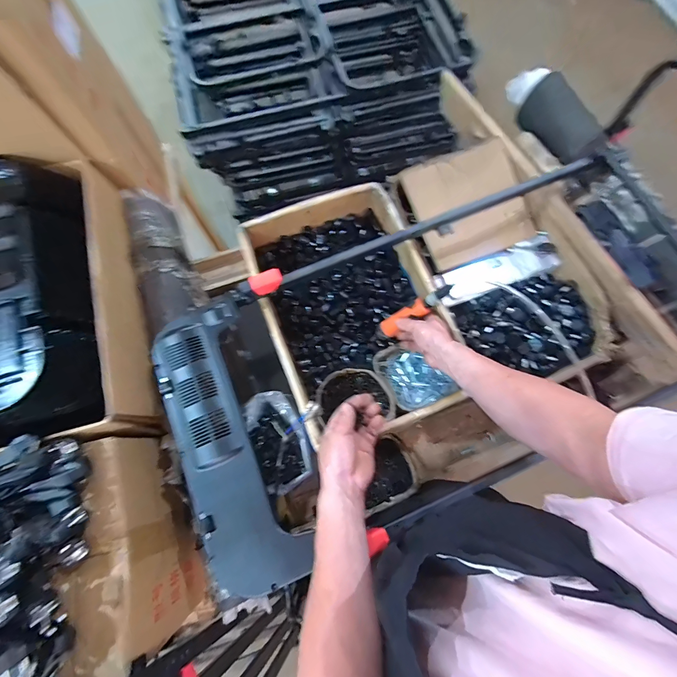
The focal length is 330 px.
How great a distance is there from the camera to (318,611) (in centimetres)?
38.0

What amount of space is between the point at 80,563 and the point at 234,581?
23.6 centimetres

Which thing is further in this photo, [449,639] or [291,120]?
[291,120]

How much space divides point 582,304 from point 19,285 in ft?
3.56

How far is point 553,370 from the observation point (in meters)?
0.70

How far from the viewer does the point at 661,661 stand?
18.3 cm

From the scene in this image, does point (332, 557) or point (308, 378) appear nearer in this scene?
point (332, 557)

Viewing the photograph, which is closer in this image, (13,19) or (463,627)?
(463,627)

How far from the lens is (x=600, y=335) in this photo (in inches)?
28.14

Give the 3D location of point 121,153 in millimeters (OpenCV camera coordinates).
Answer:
(-483, -412, 741)

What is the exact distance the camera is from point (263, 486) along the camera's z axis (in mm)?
538

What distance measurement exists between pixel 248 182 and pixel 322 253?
2.551ft

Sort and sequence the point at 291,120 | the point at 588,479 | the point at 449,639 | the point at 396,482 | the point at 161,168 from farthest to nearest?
the point at 291,120 > the point at 161,168 > the point at 396,482 > the point at 588,479 > the point at 449,639

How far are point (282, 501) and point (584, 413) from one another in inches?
24.74

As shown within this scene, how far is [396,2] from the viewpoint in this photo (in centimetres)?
154.2

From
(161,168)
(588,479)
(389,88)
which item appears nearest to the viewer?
(588,479)

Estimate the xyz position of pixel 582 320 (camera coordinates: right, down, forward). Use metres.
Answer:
(0.535, -0.039, 0.729)

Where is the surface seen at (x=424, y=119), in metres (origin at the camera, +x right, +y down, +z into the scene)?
(0.401, -1.025, 1.556)

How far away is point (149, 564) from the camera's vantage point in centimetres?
54.8

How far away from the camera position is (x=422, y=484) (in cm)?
71.3

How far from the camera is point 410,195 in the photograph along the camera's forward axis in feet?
3.00

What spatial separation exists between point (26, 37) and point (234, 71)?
1.11 meters

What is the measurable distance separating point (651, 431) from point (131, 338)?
74.8 centimetres
